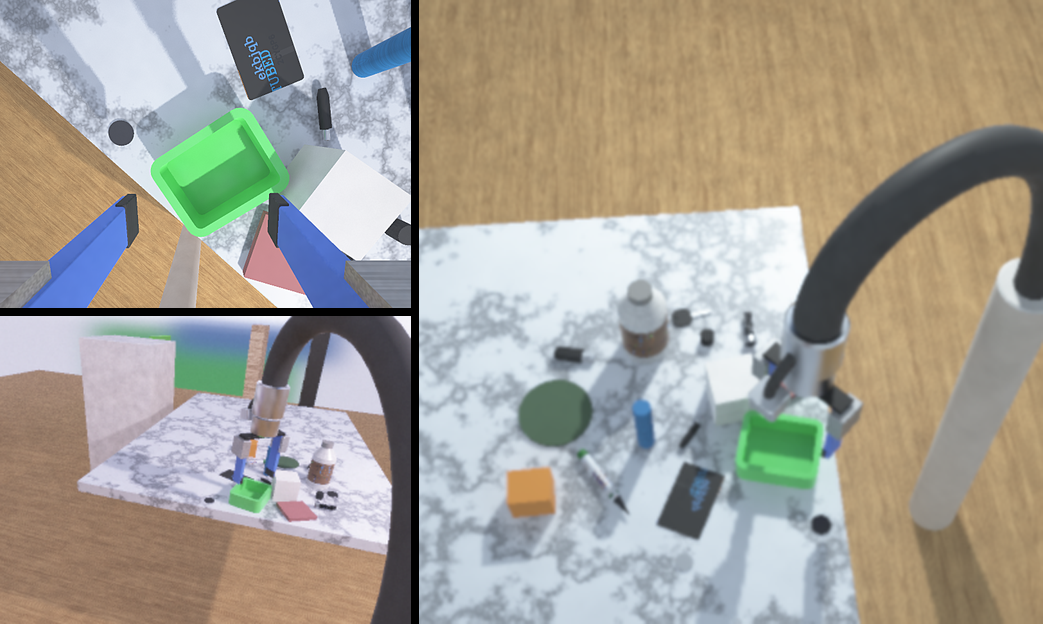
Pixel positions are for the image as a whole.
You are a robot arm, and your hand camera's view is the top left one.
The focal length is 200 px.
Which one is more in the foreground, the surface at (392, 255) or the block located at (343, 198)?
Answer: the block located at (343, 198)
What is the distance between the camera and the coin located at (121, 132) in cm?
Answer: 19 cm
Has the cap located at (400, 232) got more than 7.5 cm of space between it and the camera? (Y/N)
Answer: Y
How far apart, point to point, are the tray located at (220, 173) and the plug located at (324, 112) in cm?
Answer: 11 cm
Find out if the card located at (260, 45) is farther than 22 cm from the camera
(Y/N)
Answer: N
